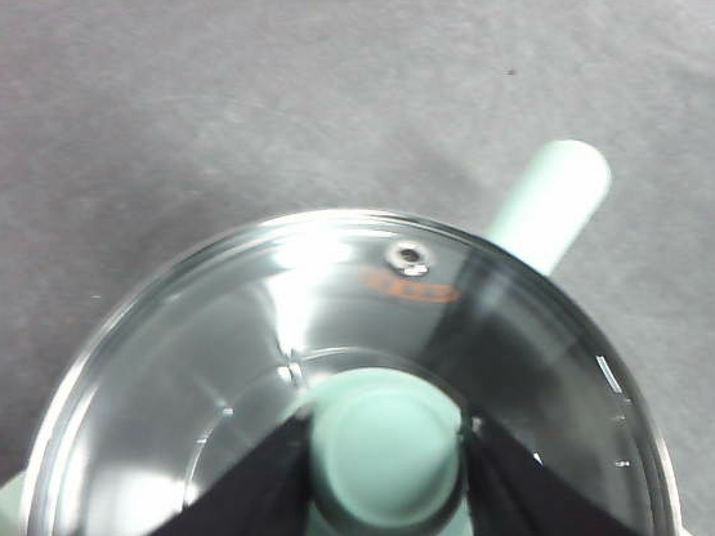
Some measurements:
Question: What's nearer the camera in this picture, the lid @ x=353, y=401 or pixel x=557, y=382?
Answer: Should be the lid @ x=353, y=401.

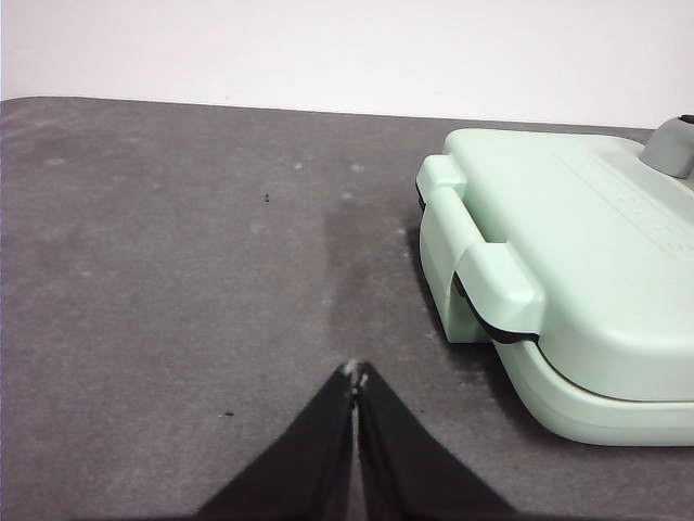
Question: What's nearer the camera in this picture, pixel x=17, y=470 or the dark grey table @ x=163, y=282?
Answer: Should be pixel x=17, y=470.

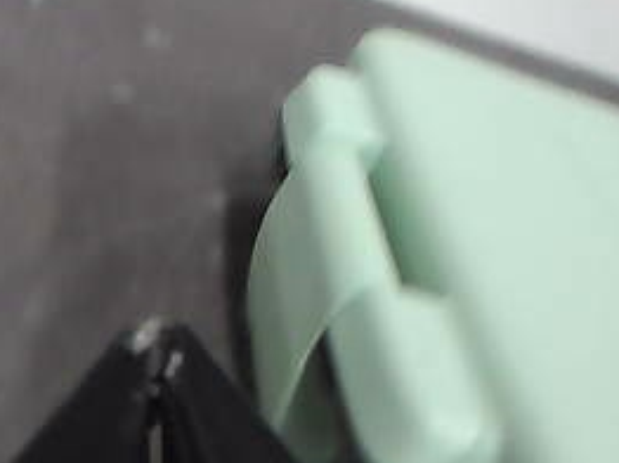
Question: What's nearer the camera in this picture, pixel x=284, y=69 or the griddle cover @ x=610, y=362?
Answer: Should be the griddle cover @ x=610, y=362.

